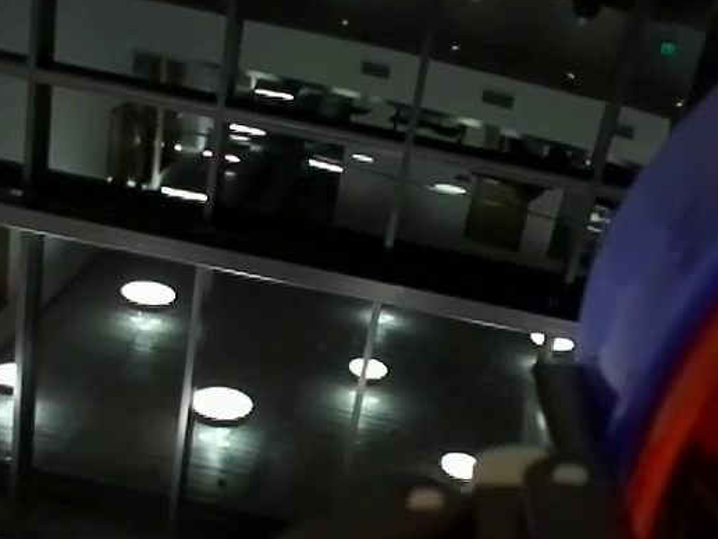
- depth at the spot at (590, 11): 5.88 m
- depth of the spot at (322, 471): 6.38 m
- the spot at (178, 52) z-depth: 5.85 m
- the spot at (61, 348) distance to camera: 6.22 m
